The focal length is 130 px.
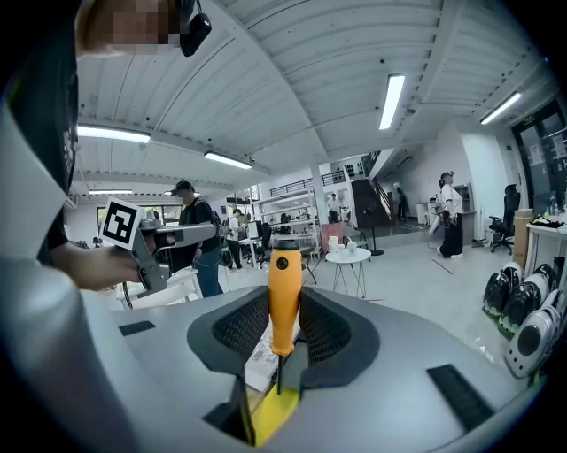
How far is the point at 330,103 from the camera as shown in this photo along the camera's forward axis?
1.771 meters

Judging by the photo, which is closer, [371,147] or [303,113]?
[303,113]

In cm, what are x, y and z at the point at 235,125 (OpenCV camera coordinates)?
(-89.2, -183.1, 210.3)

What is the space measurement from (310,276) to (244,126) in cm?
317.3

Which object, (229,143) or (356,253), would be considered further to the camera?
(229,143)

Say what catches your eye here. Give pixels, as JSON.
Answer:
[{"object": "screwdriver", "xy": [283, 296]}]

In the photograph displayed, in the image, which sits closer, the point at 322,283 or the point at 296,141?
the point at 322,283

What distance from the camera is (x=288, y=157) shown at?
3879mm

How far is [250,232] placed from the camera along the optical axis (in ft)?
11.824

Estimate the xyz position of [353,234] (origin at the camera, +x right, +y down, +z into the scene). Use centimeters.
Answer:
(159.4, 22.9, 285.7)

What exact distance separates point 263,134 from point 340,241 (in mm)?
3207

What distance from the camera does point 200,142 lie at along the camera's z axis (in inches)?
91.79

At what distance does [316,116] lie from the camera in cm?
211.4

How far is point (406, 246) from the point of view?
2.772 m

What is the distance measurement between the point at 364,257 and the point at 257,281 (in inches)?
89.74

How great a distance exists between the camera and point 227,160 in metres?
2.691

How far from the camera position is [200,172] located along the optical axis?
3.751 metres

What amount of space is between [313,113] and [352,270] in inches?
121.09
